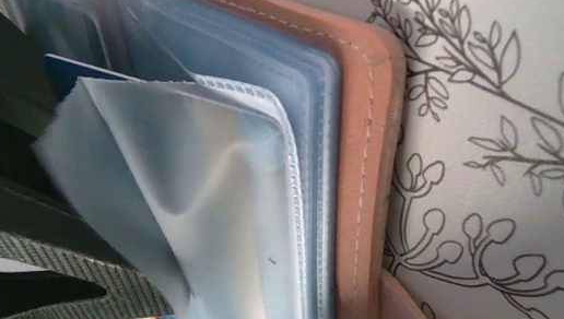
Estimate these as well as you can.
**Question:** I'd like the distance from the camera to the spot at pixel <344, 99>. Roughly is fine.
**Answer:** 7 centimeters

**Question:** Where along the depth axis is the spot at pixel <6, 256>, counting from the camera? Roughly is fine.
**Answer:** 9 centimeters

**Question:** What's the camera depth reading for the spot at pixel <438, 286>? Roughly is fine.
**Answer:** 7 centimeters

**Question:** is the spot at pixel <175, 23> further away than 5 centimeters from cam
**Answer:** Yep

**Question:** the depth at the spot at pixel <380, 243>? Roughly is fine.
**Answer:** 8 centimeters

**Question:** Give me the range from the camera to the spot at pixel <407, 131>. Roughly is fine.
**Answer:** 7 centimeters

